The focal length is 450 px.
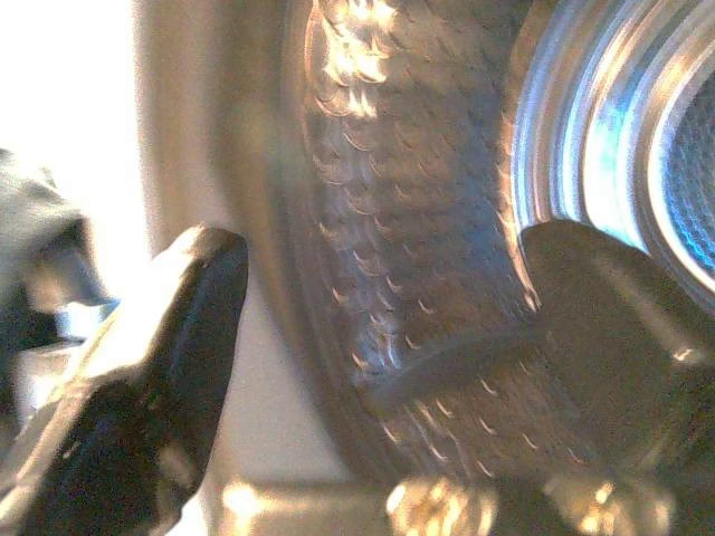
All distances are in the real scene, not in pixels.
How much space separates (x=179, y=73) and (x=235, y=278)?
18.6 centimetres

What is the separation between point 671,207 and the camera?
1.683 feet

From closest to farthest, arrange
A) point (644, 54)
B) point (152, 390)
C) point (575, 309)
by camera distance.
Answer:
1. point (152, 390)
2. point (575, 309)
3. point (644, 54)

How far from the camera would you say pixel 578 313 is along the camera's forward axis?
77 mm

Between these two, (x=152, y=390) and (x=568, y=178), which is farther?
(x=568, y=178)

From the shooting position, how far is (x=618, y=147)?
514 mm

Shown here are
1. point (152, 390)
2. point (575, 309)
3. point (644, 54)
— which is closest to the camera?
point (152, 390)

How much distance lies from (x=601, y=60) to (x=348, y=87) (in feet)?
1.00

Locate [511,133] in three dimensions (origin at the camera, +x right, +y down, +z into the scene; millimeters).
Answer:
(176, -149, 519)

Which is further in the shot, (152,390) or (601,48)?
(601,48)

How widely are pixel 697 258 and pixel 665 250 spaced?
0.112 feet

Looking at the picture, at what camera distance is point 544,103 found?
0.51 m

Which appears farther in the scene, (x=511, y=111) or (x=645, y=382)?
(x=511, y=111)

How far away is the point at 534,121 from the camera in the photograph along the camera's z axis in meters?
0.52

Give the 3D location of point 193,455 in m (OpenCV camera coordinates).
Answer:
(-0.024, 0.029, 0.067)

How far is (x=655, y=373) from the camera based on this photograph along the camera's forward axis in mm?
62

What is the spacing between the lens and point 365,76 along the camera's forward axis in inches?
15.09

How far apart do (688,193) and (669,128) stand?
0.251 ft

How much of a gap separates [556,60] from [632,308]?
20.22 inches

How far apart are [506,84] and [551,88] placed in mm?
52

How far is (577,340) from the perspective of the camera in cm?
7.8

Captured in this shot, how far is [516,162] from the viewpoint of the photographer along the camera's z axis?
0.51m

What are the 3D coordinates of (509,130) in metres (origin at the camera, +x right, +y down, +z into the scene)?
(0.174, -0.152, 0.518)
